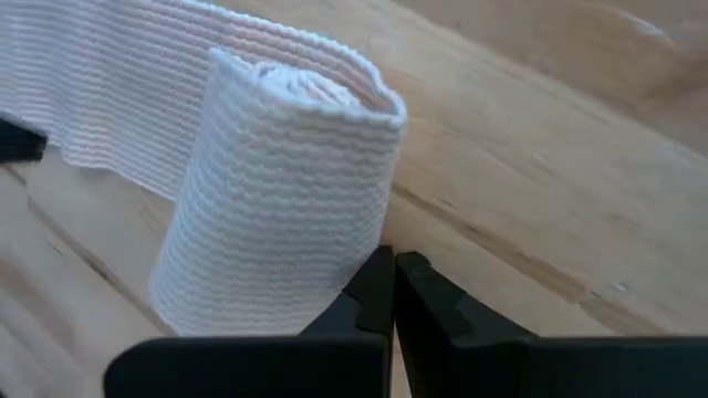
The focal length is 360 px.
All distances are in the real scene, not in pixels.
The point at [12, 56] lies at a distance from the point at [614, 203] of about 22.4 cm.
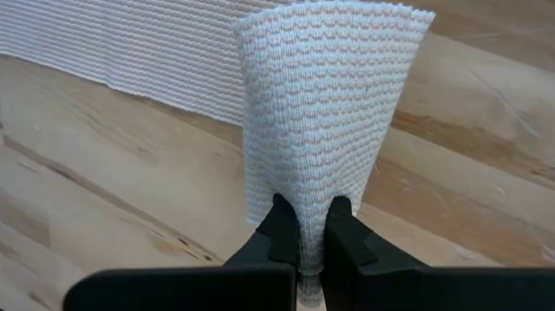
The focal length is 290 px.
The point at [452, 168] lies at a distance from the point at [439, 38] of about 6.0 cm.
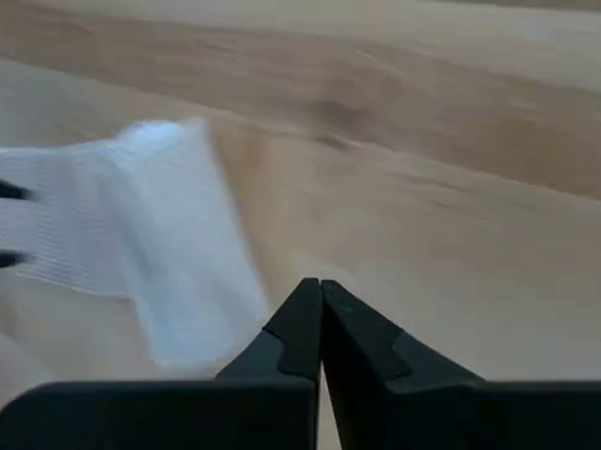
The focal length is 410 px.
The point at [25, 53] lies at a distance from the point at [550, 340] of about 26.3 cm.
